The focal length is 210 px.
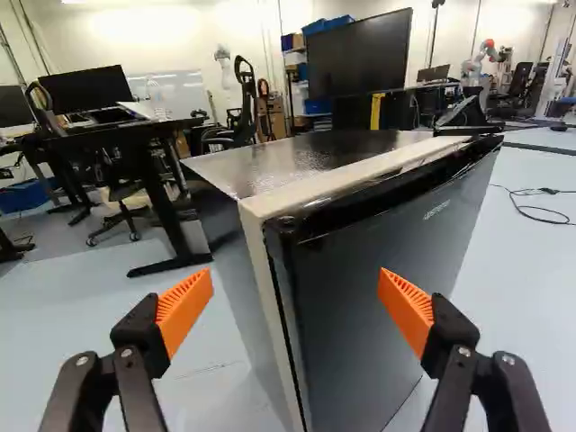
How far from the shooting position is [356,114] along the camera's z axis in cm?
386.4

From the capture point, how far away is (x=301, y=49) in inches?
167.38

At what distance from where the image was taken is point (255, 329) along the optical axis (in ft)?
1.323

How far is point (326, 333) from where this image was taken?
240mm

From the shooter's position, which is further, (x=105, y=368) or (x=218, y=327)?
(x=218, y=327)

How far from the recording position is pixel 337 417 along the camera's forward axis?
35.7 cm

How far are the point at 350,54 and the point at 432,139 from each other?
13.460ft

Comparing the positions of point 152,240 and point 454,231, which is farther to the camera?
point 152,240

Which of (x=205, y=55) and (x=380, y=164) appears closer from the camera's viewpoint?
(x=380, y=164)

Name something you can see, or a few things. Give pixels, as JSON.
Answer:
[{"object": "desk", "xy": [117, 130]}]

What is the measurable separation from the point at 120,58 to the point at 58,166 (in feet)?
8.970

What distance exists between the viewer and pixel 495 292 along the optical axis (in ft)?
3.298

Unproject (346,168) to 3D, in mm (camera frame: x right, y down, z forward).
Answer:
(64, -73, 275)

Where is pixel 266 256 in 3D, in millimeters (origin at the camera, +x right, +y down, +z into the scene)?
(-29, 30, 206)

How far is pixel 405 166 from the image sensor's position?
26.5cm

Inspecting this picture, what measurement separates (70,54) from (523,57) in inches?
439.79

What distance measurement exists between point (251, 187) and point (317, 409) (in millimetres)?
320

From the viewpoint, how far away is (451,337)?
0.367ft
